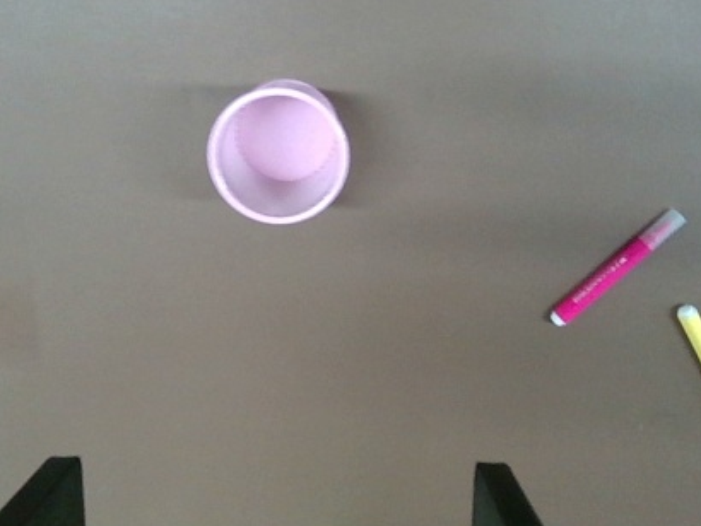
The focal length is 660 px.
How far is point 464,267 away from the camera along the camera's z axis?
22.30 inches

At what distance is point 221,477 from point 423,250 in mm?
295

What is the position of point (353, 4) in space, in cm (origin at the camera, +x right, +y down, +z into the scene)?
(0.2, -19.3, 48.9)

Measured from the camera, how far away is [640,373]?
0.608 m

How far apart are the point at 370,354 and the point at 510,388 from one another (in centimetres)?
13.3

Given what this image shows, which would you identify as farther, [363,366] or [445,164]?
[363,366]

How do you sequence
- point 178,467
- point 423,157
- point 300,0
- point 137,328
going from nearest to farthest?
point 300,0 < point 423,157 < point 137,328 < point 178,467

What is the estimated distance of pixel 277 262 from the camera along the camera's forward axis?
559 mm

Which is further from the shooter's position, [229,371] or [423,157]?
[229,371]

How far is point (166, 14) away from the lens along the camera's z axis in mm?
486

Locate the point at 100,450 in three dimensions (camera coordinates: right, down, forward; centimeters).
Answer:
(-23.8, 17.8, 61.9)

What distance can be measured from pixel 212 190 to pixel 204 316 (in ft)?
0.374

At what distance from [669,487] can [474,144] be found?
39.5cm

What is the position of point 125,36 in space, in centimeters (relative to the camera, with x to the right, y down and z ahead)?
(-17.1, -17.2, 49.0)

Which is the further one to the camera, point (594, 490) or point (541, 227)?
point (594, 490)

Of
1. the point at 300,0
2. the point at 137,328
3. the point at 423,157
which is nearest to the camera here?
the point at 300,0

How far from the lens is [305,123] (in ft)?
1.684

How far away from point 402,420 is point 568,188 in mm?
254

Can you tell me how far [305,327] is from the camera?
1.904ft

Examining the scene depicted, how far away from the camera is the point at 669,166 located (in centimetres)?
54.3

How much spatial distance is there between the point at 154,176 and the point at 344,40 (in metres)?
0.186

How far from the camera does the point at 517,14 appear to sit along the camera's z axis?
1.630 feet

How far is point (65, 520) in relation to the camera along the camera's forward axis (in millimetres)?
141
